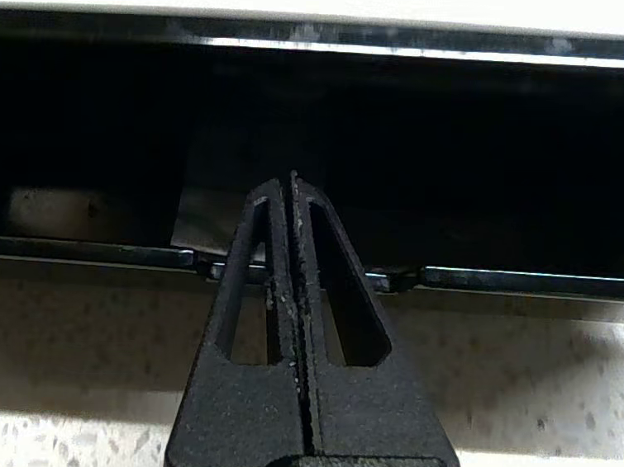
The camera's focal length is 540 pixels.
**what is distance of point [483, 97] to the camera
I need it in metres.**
Maybe 0.116 m.

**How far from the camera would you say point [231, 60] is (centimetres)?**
That's 10.3 cm.

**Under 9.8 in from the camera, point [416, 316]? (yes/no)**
Yes

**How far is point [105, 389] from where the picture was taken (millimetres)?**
Roughly 146 mm from the viewpoint.

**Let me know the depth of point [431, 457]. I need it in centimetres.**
Roughly 7.4 cm.

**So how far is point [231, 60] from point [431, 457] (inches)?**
They're about 3.0 in apart.

